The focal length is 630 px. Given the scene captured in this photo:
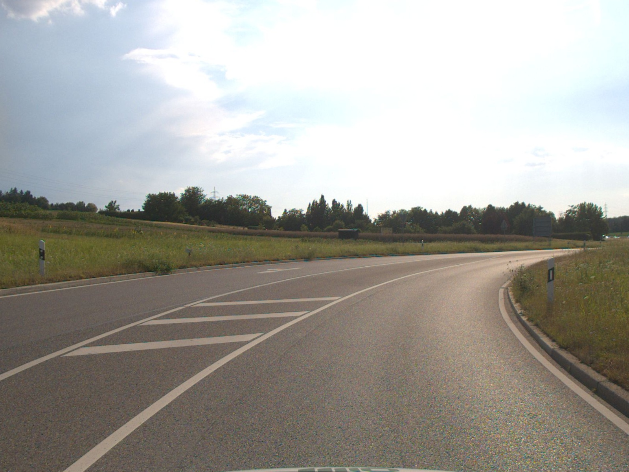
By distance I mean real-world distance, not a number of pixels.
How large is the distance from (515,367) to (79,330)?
6.29 meters

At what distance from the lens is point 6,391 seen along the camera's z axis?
5.91m

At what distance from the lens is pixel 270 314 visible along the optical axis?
12.1m

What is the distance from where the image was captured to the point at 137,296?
1455 cm

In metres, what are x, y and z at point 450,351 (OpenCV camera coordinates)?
(1.85, 1.50, 8.64)

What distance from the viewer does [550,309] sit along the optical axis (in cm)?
1148

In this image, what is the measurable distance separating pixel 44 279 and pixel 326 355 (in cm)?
1035

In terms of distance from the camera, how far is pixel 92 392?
6018 mm

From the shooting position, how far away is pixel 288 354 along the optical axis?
26.8 ft

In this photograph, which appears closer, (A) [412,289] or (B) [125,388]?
(B) [125,388]

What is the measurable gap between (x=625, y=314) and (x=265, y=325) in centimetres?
573

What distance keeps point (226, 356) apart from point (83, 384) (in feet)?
6.57

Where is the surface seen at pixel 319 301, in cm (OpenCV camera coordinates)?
(12, 143, 1464)

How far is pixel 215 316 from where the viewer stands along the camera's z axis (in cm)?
1156

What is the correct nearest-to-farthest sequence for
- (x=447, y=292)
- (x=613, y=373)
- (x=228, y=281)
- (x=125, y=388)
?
(x=125, y=388) < (x=613, y=373) < (x=447, y=292) < (x=228, y=281)

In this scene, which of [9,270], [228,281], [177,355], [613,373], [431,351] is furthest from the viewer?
[228,281]

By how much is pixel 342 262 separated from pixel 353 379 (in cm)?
2597

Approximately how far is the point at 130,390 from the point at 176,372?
0.79 m

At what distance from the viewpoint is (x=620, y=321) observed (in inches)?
363

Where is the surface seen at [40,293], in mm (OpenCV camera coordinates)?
(-6283, 1251, 14580)

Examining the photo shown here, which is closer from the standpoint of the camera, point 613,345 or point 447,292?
point 613,345

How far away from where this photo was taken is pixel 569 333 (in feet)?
28.8

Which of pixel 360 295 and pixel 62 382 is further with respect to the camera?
pixel 360 295
